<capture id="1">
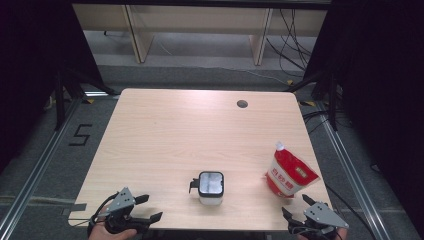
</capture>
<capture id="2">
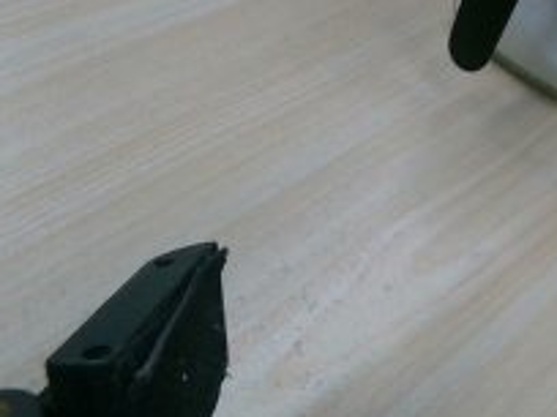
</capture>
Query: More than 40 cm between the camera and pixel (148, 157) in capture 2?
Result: No
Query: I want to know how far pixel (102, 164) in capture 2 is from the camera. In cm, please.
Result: Around 17.6 cm
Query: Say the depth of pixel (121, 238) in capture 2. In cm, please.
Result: Around 16.1 cm
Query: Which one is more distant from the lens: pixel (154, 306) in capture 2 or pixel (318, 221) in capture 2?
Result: Pixel (318, 221) in capture 2
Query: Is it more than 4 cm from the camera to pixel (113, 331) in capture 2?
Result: Yes
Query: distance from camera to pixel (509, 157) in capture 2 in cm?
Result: Around 18.6 cm
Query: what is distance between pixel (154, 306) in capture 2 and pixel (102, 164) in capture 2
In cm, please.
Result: Around 10.5 cm
